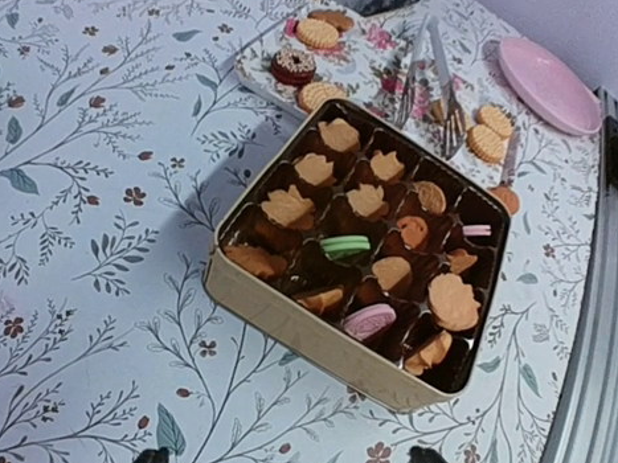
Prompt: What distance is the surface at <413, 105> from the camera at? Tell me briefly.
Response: About 46cm from the camera.

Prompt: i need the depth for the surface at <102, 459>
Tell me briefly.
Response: The surface at <102, 459> sits about 22cm away.

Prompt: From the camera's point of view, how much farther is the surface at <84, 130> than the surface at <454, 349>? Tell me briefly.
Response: Estimated 5cm.

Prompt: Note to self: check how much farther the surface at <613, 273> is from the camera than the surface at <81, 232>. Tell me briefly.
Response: Approximately 16cm.

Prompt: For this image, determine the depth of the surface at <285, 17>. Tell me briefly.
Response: Looks like 49cm.

